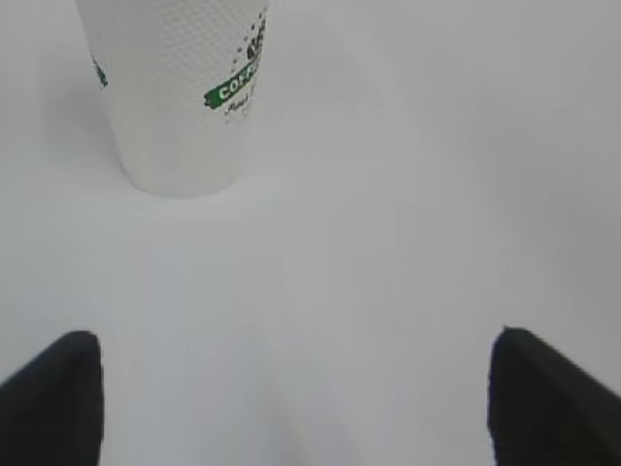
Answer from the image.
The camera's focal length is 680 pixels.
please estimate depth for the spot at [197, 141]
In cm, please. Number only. 28
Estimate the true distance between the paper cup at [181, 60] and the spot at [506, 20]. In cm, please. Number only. 28
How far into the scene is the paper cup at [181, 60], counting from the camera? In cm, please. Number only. 24
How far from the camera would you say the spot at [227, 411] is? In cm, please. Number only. 23
